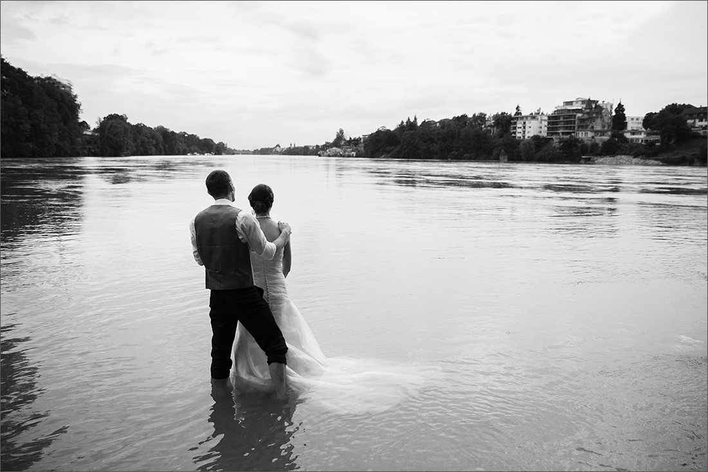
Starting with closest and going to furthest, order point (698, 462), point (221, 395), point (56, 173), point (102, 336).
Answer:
point (698, 462), point (221, 395), point (102, 336), point (56, 173)

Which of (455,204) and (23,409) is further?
(455,204)

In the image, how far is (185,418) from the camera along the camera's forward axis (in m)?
4.20

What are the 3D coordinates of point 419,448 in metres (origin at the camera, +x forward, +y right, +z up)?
(3.82, 0.46, -1.49)

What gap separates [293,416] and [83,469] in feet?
4.81

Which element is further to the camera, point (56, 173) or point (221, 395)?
point (56, 173)

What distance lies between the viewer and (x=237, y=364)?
15.6 ft

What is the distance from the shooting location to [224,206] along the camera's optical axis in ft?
13.8

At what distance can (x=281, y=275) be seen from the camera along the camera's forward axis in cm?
459

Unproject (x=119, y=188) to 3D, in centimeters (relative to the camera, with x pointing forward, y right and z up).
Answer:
(2709, -1168, 234)

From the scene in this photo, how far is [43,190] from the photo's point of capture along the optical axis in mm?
24312

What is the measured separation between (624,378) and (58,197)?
22.0 meters

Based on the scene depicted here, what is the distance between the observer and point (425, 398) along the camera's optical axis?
4594 millimetres

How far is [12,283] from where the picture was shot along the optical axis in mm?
8125

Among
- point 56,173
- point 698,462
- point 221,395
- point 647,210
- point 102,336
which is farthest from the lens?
point 56,173

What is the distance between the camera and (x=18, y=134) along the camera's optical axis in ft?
255

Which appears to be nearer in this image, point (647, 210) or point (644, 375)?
point (644, 375)

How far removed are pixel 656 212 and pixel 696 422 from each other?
18.3 m

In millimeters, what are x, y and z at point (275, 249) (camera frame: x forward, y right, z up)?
(4391, -631, -109)

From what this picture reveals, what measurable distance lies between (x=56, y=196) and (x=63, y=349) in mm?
19101

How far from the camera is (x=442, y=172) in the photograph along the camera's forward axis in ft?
197

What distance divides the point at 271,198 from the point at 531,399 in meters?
2.77

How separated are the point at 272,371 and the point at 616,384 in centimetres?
310
